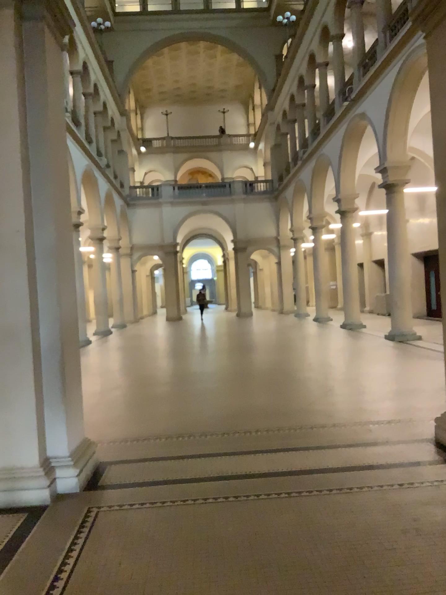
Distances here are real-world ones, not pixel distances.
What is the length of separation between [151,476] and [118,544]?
1.09m

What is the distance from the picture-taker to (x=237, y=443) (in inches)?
196

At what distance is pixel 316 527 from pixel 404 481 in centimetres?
107

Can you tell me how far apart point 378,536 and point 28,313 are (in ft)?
9.89

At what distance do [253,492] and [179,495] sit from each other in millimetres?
571

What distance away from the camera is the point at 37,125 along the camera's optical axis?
13.3 ft

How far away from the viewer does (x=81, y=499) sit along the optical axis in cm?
383

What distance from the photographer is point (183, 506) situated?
362 cm

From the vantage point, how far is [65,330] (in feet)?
13.9

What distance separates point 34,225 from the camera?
4.05 meters

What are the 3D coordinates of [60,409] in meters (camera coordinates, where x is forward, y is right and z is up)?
(4.25, -1.38, -1.01)

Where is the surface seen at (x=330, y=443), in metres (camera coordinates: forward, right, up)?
(4.89, 1.06, -1.50)

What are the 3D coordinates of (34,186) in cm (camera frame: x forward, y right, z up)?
(405, -152, 85)

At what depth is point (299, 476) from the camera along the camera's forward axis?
4.08 metres

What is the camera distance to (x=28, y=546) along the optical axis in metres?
3.15

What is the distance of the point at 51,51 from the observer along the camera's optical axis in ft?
13.9
